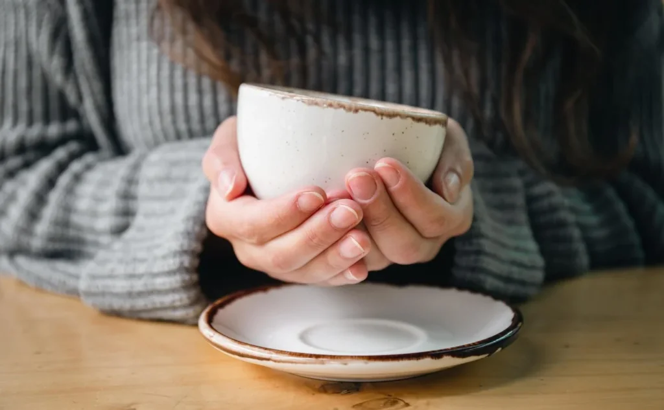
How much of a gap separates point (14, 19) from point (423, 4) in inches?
18.3

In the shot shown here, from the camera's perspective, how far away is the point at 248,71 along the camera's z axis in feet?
2.06

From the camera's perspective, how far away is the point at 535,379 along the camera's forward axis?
1.19ft

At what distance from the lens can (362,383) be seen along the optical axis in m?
0.36

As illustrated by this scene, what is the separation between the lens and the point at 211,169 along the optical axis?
433mm

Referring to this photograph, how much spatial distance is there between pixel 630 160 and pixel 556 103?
14 centimetres

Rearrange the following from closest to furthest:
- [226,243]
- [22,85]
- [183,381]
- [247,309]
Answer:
1. [183,381]
2. [247,309]
3. [226,243]
4. [22,85]

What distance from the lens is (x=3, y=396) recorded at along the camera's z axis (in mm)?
348

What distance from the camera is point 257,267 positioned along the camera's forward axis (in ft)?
1.42

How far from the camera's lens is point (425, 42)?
638mm

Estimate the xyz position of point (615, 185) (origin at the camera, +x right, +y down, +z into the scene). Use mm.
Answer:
(337, -23, 712)

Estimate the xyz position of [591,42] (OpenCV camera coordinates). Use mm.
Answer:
(260, -163, 602)

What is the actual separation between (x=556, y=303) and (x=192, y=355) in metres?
0.32

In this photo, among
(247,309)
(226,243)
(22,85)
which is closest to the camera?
(247,309)

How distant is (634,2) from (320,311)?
53 centimetres

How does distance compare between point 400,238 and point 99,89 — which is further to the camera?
point 99,89

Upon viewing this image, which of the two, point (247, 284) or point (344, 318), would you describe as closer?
point (344, 318)

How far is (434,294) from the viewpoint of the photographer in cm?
47

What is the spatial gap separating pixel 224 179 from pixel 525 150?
33 cm

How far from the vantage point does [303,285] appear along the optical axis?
1.57ft

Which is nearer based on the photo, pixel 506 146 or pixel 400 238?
pixel 400 238

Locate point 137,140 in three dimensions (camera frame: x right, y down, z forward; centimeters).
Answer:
(-22, -7, 68)

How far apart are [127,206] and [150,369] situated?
0.25m
